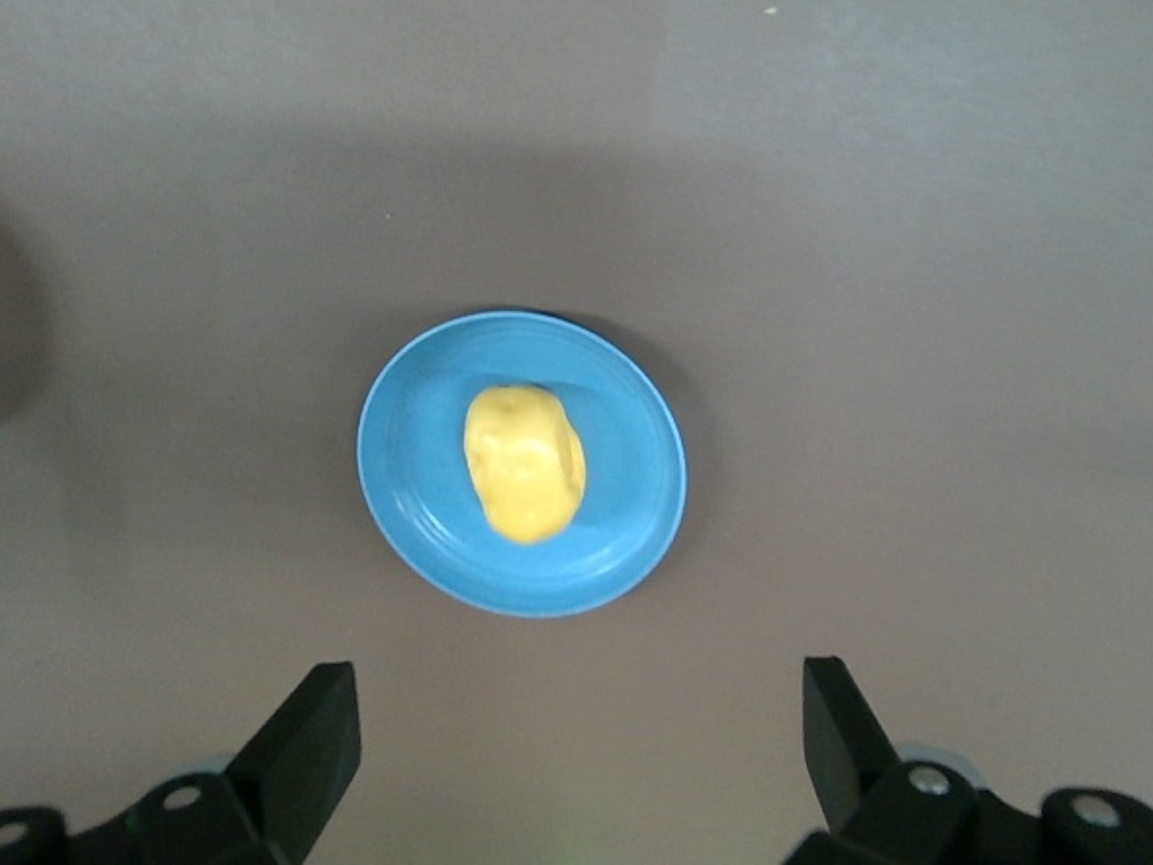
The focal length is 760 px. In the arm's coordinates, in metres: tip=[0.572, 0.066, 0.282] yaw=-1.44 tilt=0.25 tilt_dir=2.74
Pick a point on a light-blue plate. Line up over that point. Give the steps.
Light-blue plate: pixel (412, 455)
Where the gripper would land: (669, 340)
Error right in the picture: about -0.157 m
Error up in the picture: about -0.073 m
Picture right, in the arm's axes = (cos(yaw), sin(yaw)) = (cos(-1.44), sin(-1.44)) = (0.130, -0.991)
Picture up, in the arm's axes = (-sin(yaw), cos(yaw)) = (0.991, 0.130)
Move = error right * picture right + error up * picture up = -0.157 * (0.130, -0.991) + (-0.073) * (0.991, 0.130) = (-0.093, 0.146) m
Target = tip + move = (0.572, 0.066) + (-0.093, 0.146) = (0.479, 0.212) m
Length of the move = sqrt((-0.093)^2 + 0.146^2) = 0.173 m
Lined up before the move (within 0.02 m)? 0.173 >= 0.02, so no
